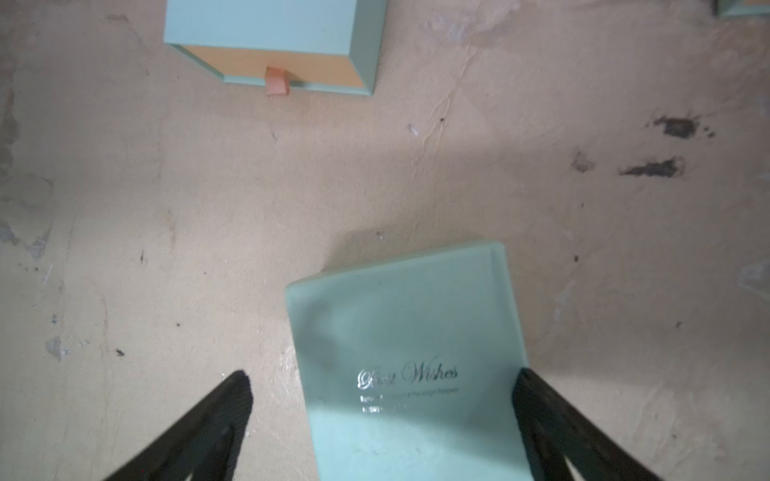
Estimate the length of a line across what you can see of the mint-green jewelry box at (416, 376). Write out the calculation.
Physical span ≈ 9.2 cm
Edge pixels: (304, 398), (525, 356)
Span in pixels = √((525 − 304)² + (398 − 356)²) = 225 px
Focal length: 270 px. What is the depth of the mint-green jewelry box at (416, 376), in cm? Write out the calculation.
Distance = focal length × physical span ÷ span in pixels = 270 × 9.2 ÷ 225 = 11.0 cm
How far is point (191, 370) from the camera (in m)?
0.174
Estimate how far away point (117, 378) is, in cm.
18.8
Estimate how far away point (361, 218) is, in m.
0.147
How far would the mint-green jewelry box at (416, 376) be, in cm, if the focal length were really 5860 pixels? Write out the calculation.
Distance = focal length × physical span ÷ span in pixels = 5860 × 9.2 ÷ 225 = 239.6 cm
